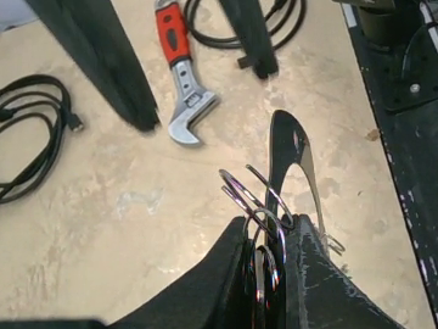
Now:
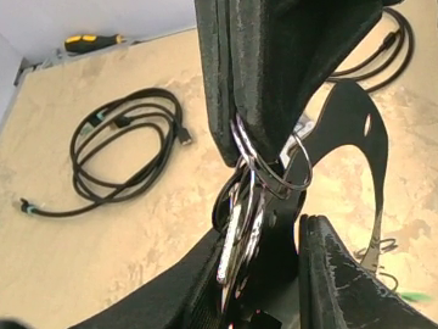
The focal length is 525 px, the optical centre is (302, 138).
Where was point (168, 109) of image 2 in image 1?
[54, 95]
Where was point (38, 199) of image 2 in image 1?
out of view
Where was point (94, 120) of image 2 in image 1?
out of view
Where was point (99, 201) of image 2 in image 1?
out of view
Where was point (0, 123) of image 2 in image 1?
out of view
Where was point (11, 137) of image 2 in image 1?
out of view
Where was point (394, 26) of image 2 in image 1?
out of view
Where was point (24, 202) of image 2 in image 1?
out of view
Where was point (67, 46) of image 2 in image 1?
out of view
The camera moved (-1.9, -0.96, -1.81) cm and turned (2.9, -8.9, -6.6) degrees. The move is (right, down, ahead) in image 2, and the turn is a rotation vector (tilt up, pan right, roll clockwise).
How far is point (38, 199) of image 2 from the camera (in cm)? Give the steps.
In image 1: out of view, so can't triangulate
Depth ≈ 72.0 cm
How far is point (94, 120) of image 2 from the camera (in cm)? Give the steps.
In image 1: out of view, so can't triangulate
Depth ≈ 76.6 cm
